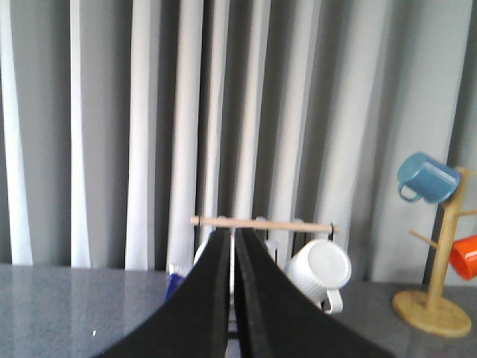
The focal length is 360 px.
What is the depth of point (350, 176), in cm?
72.5
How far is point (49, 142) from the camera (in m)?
0.706
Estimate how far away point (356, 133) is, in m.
0.706
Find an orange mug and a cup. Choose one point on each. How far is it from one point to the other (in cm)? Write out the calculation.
Orange mug: at (463, 259), depth ≈ 66.3 cm
Cup: at (431, 179), depth ≈ 61.0 cm
Offset across the image ≈ 16.9 cm
Depth offset = 66.3 − 61.0 = 5.3 cm
Total distance = √(offset across the image² + depth offset²) = √(16.9² + 5.3²) = 17.7 cm
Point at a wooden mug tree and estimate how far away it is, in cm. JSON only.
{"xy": [428, 311], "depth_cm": 67.9}
